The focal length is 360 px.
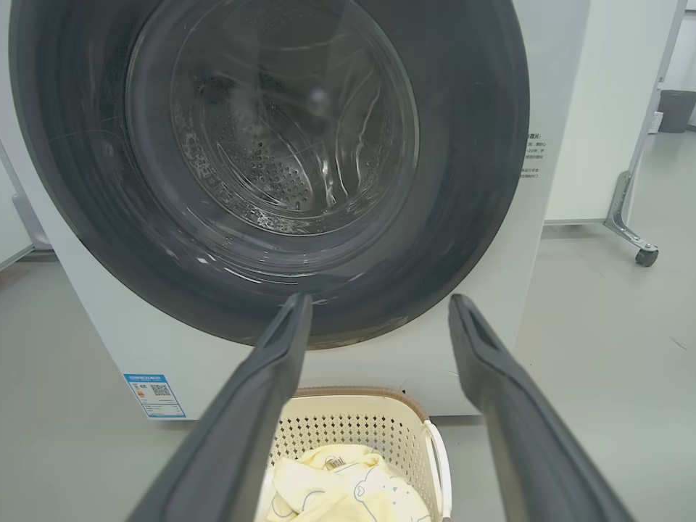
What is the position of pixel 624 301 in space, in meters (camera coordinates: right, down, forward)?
(0.689, 0.102, 0.832)

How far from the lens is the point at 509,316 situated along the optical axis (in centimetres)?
45.8

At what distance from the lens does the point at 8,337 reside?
89.0 centimetres

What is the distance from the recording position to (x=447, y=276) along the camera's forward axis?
1.258 feet

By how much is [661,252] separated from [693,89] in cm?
279.9

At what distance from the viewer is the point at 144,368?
0.550 meters

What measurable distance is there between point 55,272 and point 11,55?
1.081 metres

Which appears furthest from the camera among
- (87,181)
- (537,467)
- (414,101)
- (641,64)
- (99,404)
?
(641,64)

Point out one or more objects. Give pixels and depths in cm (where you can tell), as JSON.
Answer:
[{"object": "door glass", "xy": [277, 123]}, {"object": "castor", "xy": [647, 255], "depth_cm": 94.7}, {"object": "dark bin", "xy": [678, 111], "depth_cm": 248.3}]

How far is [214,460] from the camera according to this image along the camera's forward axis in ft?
0.215

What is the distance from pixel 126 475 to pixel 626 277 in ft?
3.906

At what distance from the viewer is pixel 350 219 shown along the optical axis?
434 millimetres

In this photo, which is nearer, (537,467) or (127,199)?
(537,467)

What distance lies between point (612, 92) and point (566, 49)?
0.839 m

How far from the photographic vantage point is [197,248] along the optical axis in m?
0.435

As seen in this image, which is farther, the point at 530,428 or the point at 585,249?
the point at 585,249

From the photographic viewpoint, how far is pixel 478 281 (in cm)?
43.1

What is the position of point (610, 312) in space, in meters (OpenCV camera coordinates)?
(0.628, 0.125, 0.804)
